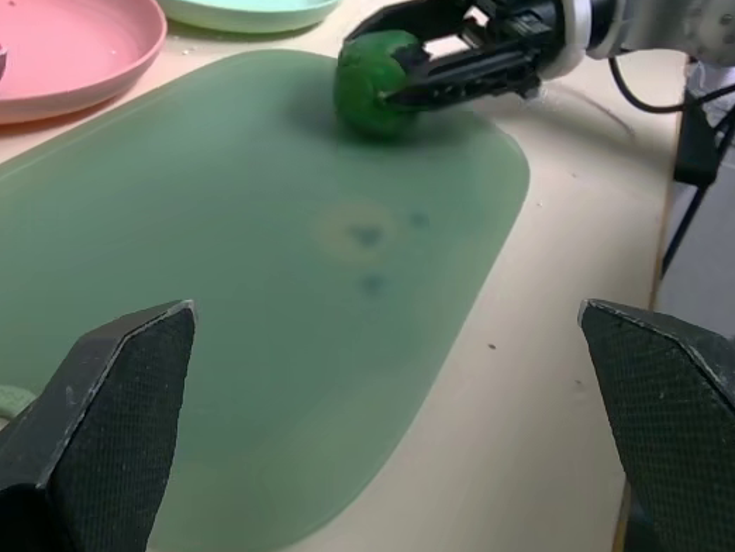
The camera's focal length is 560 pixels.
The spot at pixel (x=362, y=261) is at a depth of 243 mm.
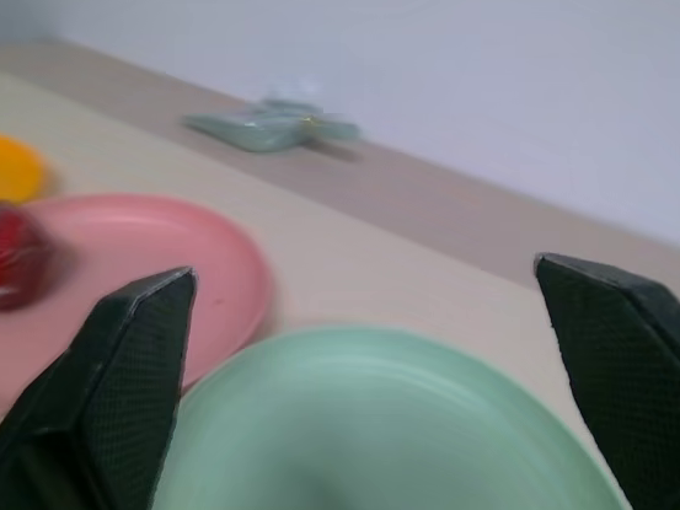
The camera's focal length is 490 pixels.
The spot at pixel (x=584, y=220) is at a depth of 497 mm.
